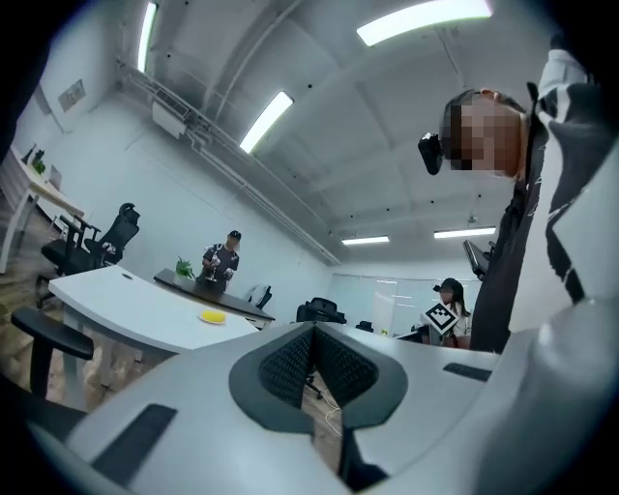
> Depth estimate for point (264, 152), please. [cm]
306.1 cm
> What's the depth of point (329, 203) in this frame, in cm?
405.8 cm
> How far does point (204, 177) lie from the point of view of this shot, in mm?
2628 mm
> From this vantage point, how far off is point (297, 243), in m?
4.405 m
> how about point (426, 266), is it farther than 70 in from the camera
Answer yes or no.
Yes
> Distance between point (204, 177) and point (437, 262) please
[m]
5.904 m
